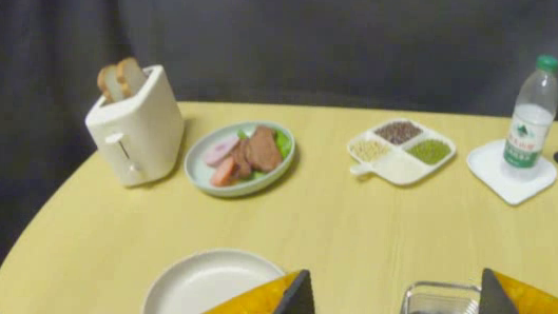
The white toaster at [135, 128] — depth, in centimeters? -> Around 59.4 cm.
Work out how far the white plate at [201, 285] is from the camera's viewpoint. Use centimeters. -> Around 42.7 cm.
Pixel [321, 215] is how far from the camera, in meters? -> Around 0.503 m.
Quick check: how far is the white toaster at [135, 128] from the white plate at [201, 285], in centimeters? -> Around 33.2 cm.
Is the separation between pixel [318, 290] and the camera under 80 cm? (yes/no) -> Yes.
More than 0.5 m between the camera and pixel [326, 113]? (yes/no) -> Yes.
